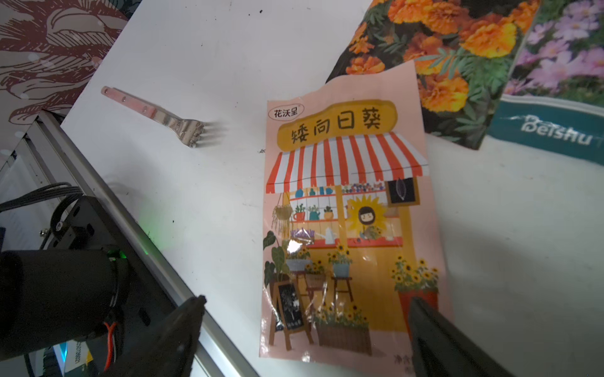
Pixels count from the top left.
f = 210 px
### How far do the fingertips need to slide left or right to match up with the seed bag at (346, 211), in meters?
0.027 meters to the right.

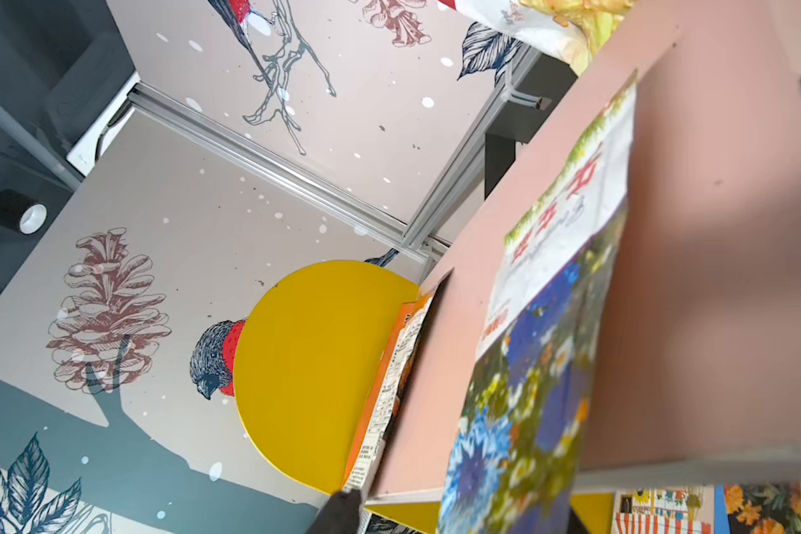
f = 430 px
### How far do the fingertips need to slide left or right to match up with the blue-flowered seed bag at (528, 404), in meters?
0.019 meters to the right.

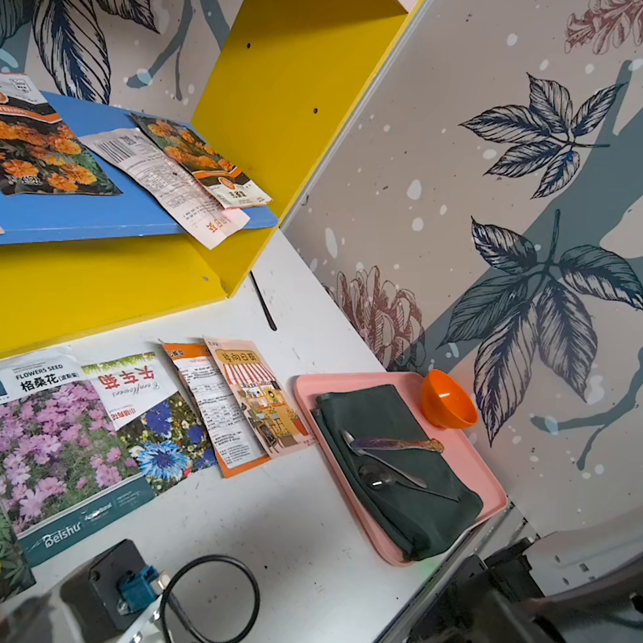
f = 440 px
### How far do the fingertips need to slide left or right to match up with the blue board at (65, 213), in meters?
0.162 meters to the left.

